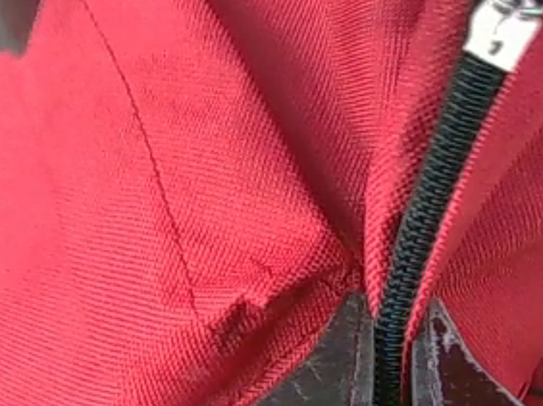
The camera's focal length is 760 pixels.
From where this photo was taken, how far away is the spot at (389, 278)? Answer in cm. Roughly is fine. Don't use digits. Twelve centimetres.
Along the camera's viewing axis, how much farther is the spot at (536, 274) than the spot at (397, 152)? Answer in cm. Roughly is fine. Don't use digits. Four centimetres.
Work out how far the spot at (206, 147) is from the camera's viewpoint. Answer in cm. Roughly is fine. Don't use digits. Sixteen centimetres.
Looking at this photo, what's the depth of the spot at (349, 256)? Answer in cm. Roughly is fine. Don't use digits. Fifteen centimetres.
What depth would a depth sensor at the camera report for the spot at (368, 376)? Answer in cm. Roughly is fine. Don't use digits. Ten centimetres.
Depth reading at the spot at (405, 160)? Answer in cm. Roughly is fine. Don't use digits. Twelve centimetres.
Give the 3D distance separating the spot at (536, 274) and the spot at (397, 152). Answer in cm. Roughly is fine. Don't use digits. Six centimetres.
